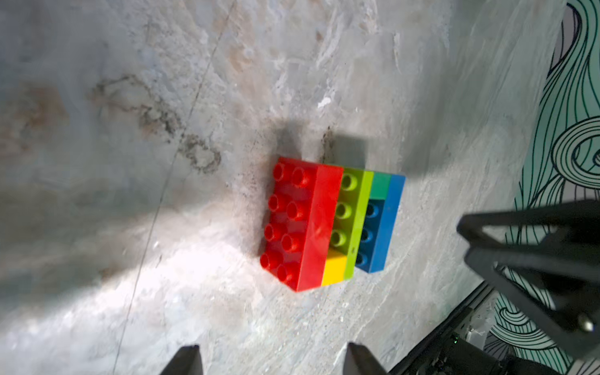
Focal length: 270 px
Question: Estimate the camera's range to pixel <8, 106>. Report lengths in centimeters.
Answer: 7.6 centimeters.

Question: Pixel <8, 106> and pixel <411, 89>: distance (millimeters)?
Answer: 235 millimeters.

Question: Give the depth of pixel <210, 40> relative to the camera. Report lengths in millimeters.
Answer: 116 millimeters.

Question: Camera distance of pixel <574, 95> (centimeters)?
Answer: 54.3 centimeters.

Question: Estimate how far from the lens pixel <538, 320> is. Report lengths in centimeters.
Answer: 18.6 centimeters.

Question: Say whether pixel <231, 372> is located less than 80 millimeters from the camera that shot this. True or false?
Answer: False.

